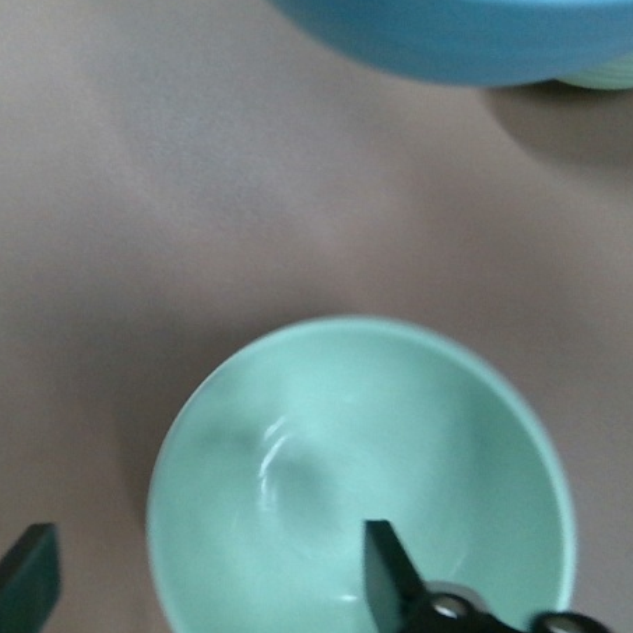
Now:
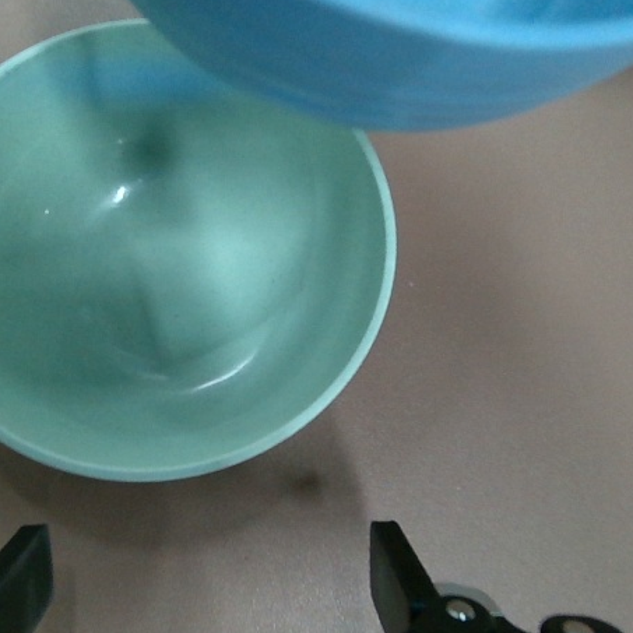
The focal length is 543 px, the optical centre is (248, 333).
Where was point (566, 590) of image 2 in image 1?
out of view
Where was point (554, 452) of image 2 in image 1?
out of view
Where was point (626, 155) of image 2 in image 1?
out of view
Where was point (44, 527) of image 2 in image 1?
on the gripper
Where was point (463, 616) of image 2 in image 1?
on the gripper
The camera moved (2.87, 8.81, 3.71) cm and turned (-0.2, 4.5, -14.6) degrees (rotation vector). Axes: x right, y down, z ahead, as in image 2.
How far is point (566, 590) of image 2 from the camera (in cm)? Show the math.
Match in image 1: out of view, so can't triangulate
Estimated depth ≈ 18.4 cm
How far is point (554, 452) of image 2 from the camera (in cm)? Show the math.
Match in image 1: out of view, so can't triangulate
Estimated depth ≈ 19.5 cm
